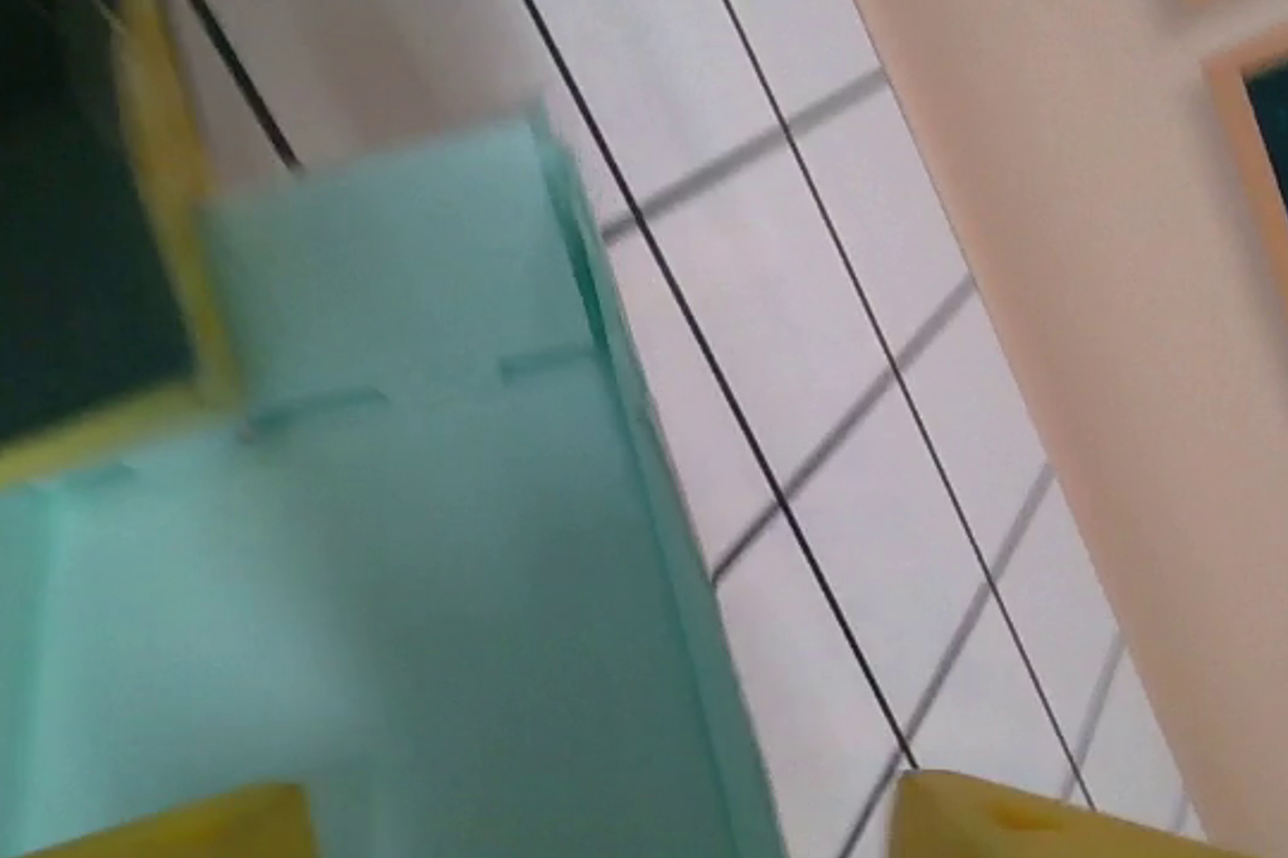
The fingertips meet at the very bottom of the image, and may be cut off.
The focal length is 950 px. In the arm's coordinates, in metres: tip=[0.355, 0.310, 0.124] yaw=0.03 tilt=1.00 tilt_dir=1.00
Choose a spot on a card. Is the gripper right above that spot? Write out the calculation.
Card: pixel (5, 230)
Where the gripper would land: (384, 817)
Offset right in the picture ≈ -0.055 m
Offset up in the picture ≈ 0.056 m
Picture right, in the arm's axes = (cos(yaw), sin(yaw)) = (cos(0.03), sin(0.03)) = (1.000, 0.030)
Picture up, in the arm's axes = (-sin(yaw), cos(yaw)) = (-0.030, 1.000)
Move = offset right * picture right + offset up * picture up = -0.055 * (1.000, 0.030) + 0.056 * (-0.030, 1.000) = (-0.057, 0.054) m
Goal = tip + move = (0.355, 0.310) + (-0.057, 0.054) = (0.298, 0.364) m
Length of the move = sqrt((-0.057)^2 + 0.054^2) = 0.079 m
Lined up (within 0.02 m)? 0.079 >= 0.02, so no
